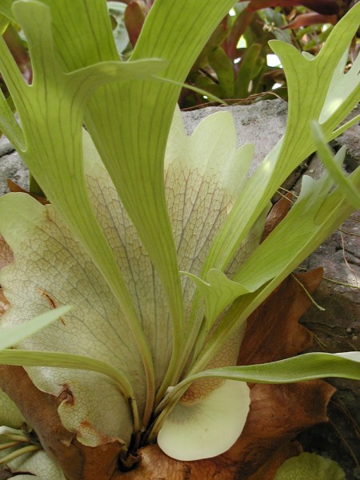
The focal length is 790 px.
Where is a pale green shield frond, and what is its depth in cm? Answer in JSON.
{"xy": [131, 260], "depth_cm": 77.2}
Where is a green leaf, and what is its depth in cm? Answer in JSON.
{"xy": [217, 293], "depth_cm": 67.9}
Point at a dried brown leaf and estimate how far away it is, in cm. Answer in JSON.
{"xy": [280, 322], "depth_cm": 81.3}
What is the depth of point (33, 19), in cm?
55.2
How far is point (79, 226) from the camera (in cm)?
68.0
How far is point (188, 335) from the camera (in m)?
0.762
